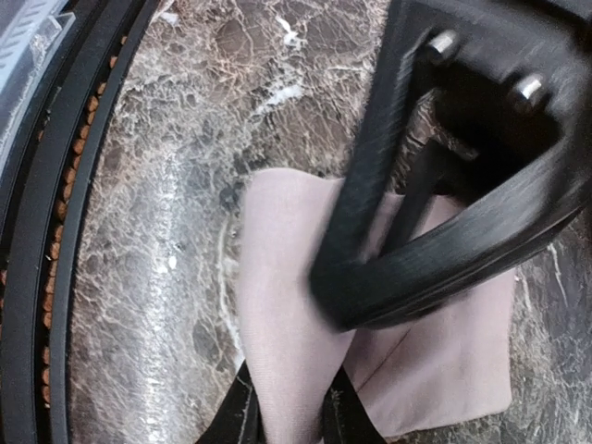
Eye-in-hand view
The distance between the lens and the cloth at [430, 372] is 105 mm.
The sideways and vertical offset from the gripper's axis to the cloth is 55 mm to the right and 11 mm down.
